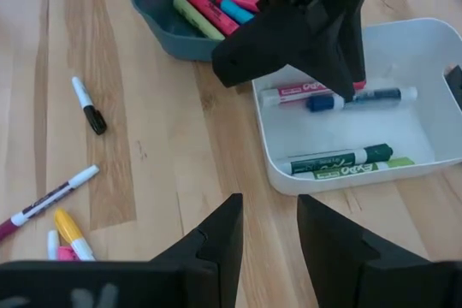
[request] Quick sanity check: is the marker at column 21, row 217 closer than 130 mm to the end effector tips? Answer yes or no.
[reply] No.
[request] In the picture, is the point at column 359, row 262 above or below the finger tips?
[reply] Below.
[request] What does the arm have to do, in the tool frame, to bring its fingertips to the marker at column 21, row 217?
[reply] 227 mm left, then 94 mm down, then 131 mm forward.
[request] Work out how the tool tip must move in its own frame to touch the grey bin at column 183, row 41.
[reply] 78 mm left, then 66 mm up, then 230 mm forward.
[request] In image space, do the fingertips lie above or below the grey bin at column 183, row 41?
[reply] Below.
